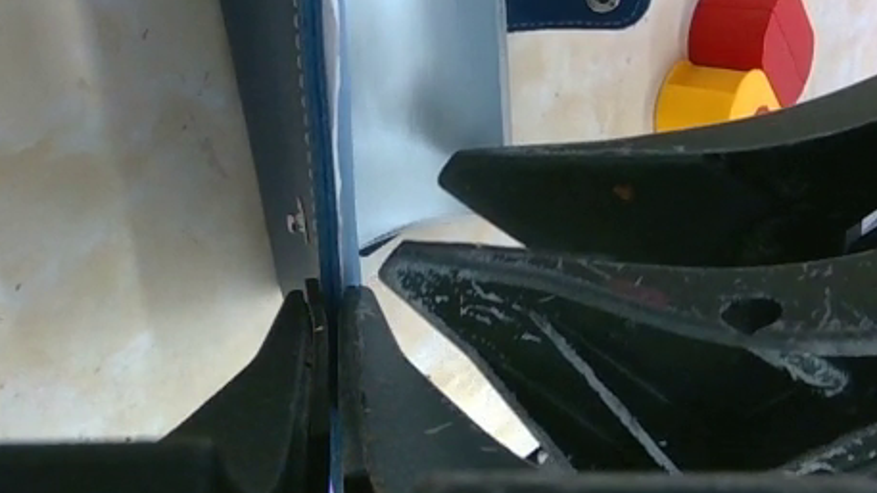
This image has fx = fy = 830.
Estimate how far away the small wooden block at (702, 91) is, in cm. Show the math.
Real size ≈ 4.4 cm
Endpoints: (658, 98), (768, 82)
Size in pixels = √((768 - 658)² + (98 - 82)²) = 111 px
Distance = focal length · real size / size in pixels = 830 · 4.4 / 111 = 32.9 cm
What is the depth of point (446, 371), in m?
0.290
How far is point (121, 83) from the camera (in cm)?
17.6
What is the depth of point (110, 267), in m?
0.185
